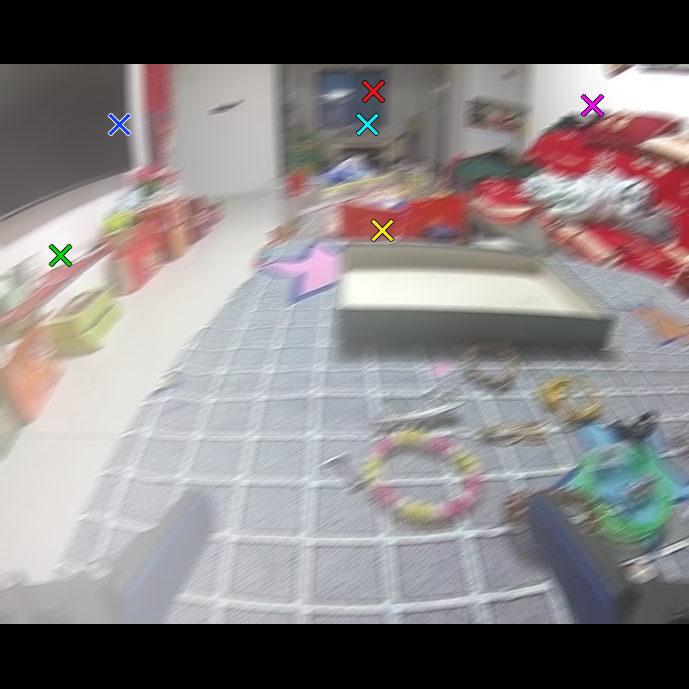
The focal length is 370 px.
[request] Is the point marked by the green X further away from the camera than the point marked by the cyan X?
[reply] no
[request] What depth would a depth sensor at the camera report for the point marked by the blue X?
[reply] The depth is 2.04 m.
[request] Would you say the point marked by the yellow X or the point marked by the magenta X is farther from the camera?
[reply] It would be the point marked by the magenta X.
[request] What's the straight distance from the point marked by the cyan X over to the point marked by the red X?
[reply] It's about 0.61 m.
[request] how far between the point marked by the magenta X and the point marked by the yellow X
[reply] Somewhere around 2.66 m.
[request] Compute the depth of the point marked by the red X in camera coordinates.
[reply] Roughly 5.12 m.
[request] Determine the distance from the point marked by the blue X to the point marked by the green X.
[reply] I'd say 1.13 m.
